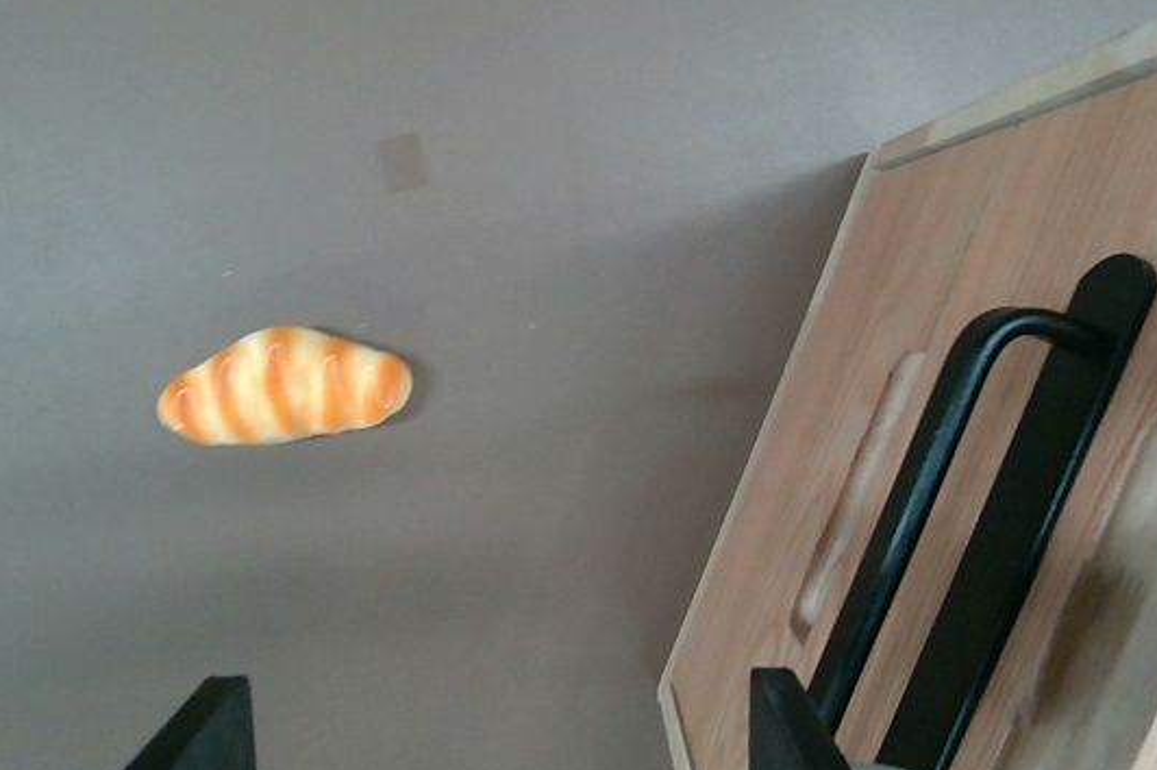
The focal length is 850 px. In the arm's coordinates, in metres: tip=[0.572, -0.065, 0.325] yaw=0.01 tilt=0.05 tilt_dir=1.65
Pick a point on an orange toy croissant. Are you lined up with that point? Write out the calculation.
Orange toy croissant: at (288, 383)
Going straight down, the gripper lands at: (536, 404)
Gap right in the picture ≈ -0.130 m
Gap up in the picture ≈ 0.017 m
Picture right, in the arm's axes = (cos(yaw), sin(yaw)) = (cos(0.01), sin(0.01)) = (1.000, 0.010)
Picture up, in the arm's axes = (-sin(yaw), cos(yaw)) = (-0.010, 1.000)
Move = gap right * picture right + gap up * picture up = -0.130 * (1.000, 0.010) + 0.017 * (-0.010, 1.000) = (-0.130, 0.016) m
Target = tip + move = (0.572, -0.065) + (-0.130, 0.016) = (0.442, -0.049) m
Distance to move = sqrt((-0.130)^2 + 0.016^2) = 0.131 m
Lined up (within 0.02 m)? 0.131 >= 0.02, so no
